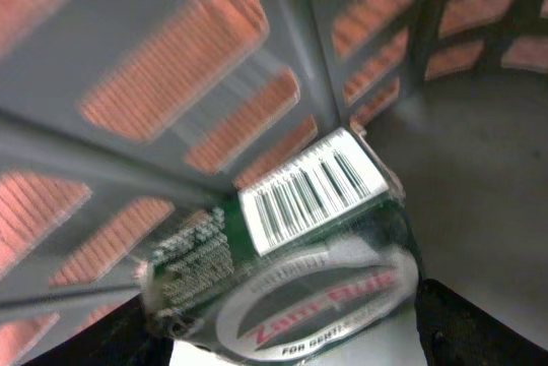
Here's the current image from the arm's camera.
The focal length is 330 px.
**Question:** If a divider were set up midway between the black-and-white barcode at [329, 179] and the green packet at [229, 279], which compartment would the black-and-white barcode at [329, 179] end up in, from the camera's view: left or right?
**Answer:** Right

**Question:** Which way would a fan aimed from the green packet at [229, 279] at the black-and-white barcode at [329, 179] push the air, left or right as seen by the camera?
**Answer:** Right

